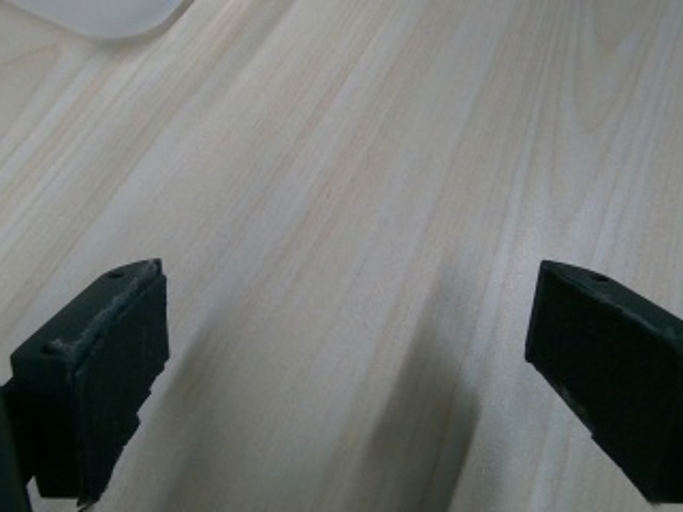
> The spot at (417, 267) is how far from the camera (millimetres)? A rough figure will do. Tell me briefly.
The scene depth at the spot at (417, 267) is 130 mm.
> Tell me: the spot at (613, 73) or the spot at (144, 201), which is nearer the camera? Answer in a sentence.
Between the spot at (613, 73) and the spot at (144, 201), the one more in the foreground is the spot at (144, 201).
> how far apart the spot at (18, 304) and the spot at (669, 293)
Use millimetres. A rough figure will do. Answer in a sentence.
The 3D distance between the spot at (18, 304) and the spot at (669, 293) comes to 177 mm.
> I need to know which is nearer the camera, the spot at (18, 304) or the spot at (304, 163). Answer in a sentence.
Between the spot at (304, 163) and the spot at (18, 304), the nearer to the camera turns out to be the spot at (18, 304).
> Based on this photo, what's the distance between the spot at (144, 201) and the spot at (457, 141) (millimetres)? A rough figure will do. Answer in a sentence.
As the crow flies, the spot at (144, 201) to the spot at (457, 141) is 97 mm.
> Need depth of the spot at (669, 293) from the camera. Use millimetres. A rough figure will do. Tell me briefly.
The scene depth at the spot at (669, 293) is 139 mm.
> How far from the spot at (304, 163) is the spot at (417, 267) (millimetres)? A rough figure will do. Answer in a sentence.
In the real scene, the spot at (417, 267) and the spot at (304, 163) are separated by 45 mm, point to point.
> Guess how far the spot at (457, 141) is from the lens. Use millimetres. A rough figure will do. Answer in a sentence.
Relative to the camera, the spot at (457, 141) sits at a depth of 150 mm.
